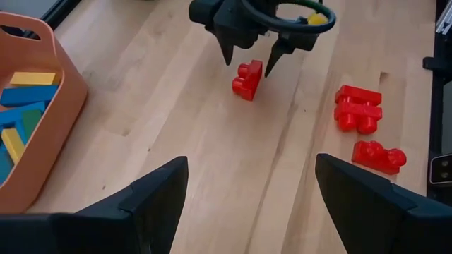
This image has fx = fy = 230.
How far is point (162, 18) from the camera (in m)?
0.47
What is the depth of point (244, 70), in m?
0.39
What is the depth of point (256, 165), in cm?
35.5
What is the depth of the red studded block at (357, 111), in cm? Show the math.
Actual size ≈ 6.6 cm
Edge pixels: (355, 128), (361, 89)
Size in the image = √((361 - 355)² + (128 - 89)²) = 39 px
Distance from the camera = focal length · actual size / size in the image = 230 · 6.6 / 39 = 38.9 cm
